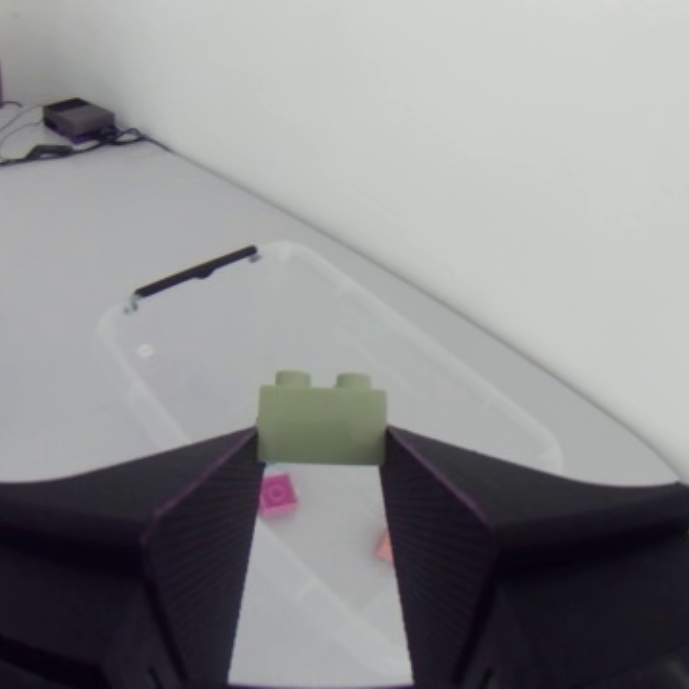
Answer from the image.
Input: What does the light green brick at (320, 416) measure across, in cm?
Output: 1.9 cm
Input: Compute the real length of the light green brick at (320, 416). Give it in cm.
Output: 3.1 cm
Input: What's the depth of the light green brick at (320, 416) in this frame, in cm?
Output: 10.2 cm
